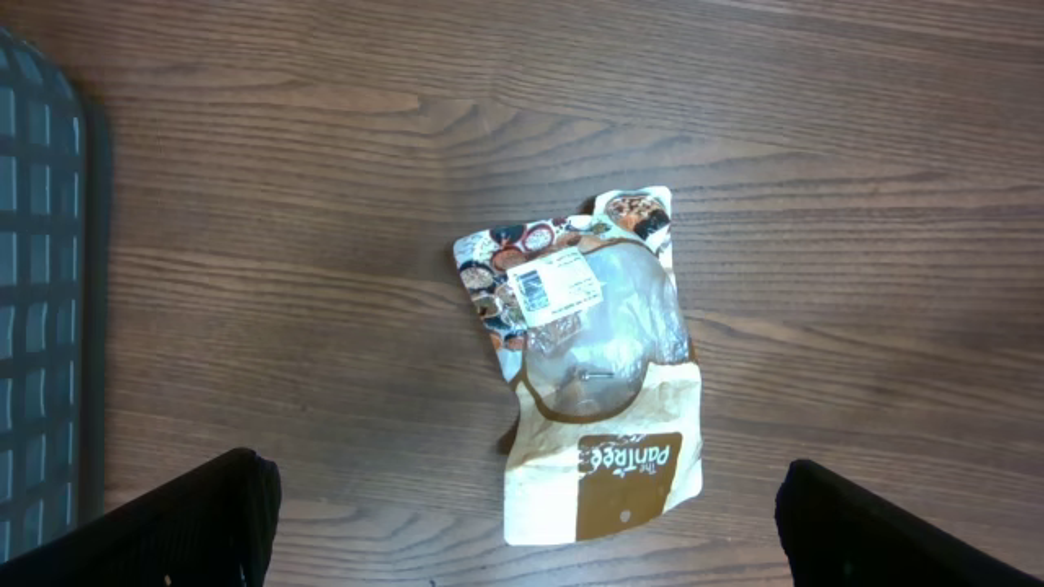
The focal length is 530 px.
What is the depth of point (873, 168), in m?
0.373
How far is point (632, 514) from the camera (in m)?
0.333
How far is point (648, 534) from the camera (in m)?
0.381
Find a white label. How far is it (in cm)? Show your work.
Pixel: (557, 286)
Opposite edges: (519, 299), (591, 272)
Size in the image = √((591 - 519)² + (299 - 272)²) = 77 px
Actual size ≈ 4.6 cm
Depth = focal length × actual size / size in the image = 530 × 4.6 / 77 = 31.7 cm
